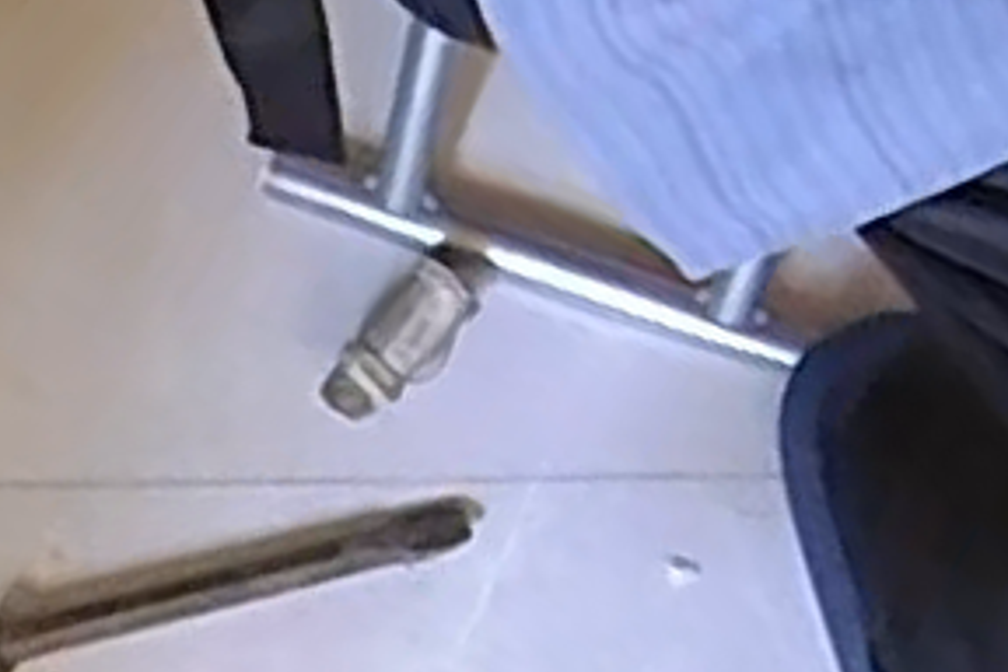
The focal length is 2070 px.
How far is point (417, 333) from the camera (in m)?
0.799
